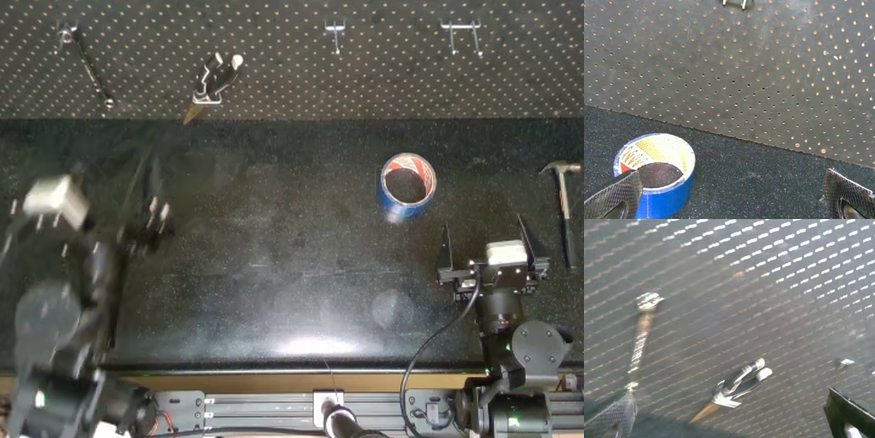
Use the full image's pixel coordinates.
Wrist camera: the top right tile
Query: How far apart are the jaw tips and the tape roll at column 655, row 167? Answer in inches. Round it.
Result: 9 inches
